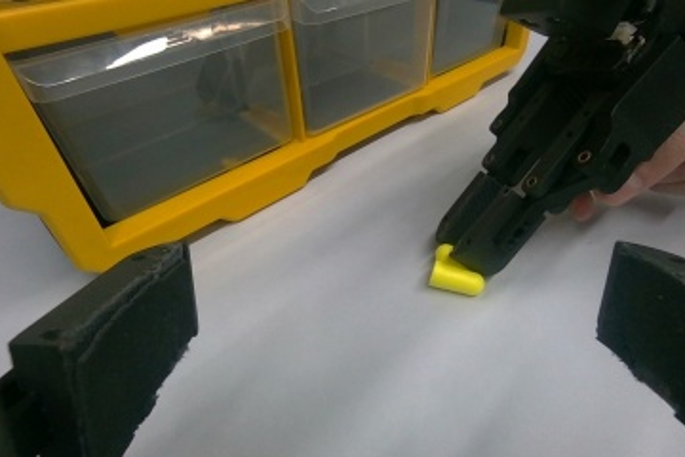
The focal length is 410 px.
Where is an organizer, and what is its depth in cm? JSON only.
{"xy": [156, 113], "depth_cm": 18.8}
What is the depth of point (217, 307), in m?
0.20
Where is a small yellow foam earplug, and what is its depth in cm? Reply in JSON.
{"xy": [453, 278], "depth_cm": 19.2}
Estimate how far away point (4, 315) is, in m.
0.20
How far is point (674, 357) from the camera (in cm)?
6.8
